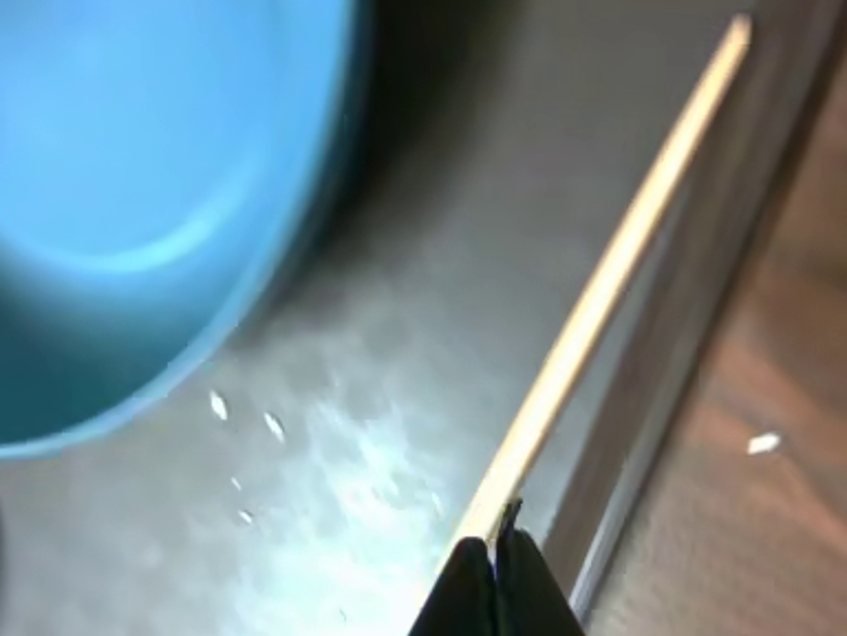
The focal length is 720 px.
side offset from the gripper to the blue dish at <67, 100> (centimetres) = left 11.7
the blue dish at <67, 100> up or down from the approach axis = up
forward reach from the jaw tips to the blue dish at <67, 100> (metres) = 0.137
